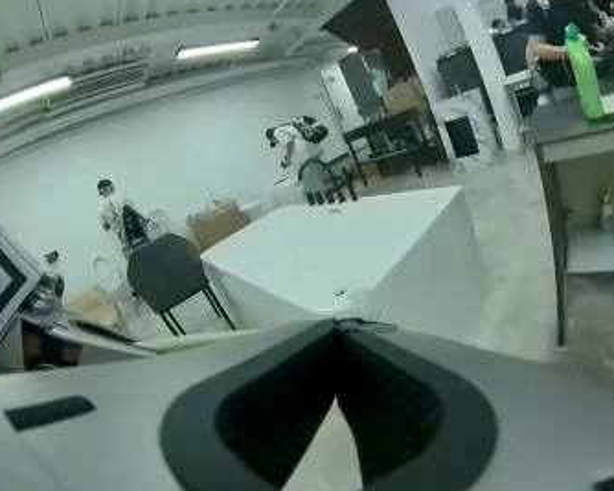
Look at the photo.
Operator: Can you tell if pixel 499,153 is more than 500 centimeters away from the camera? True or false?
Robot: false
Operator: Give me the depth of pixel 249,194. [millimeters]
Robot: Maybe 4382 millimeters.
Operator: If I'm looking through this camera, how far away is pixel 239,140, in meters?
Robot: I'd say 4.214 meters.
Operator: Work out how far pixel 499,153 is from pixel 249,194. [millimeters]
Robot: Just about 3574 millimeters.
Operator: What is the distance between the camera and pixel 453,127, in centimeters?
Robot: Approximately 240.2 centimeters.
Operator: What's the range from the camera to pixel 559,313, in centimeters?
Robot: Somewhere near 70.1 centimeters.
